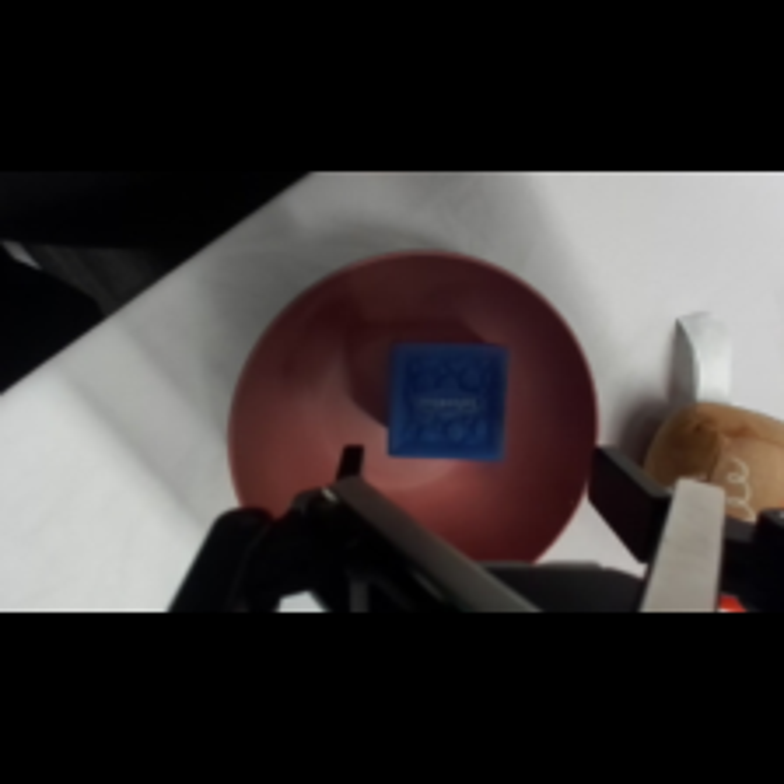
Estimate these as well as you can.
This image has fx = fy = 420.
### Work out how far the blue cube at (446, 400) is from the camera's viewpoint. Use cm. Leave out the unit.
19

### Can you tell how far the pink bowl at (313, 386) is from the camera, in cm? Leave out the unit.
23

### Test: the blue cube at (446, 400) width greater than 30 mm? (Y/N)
Y.

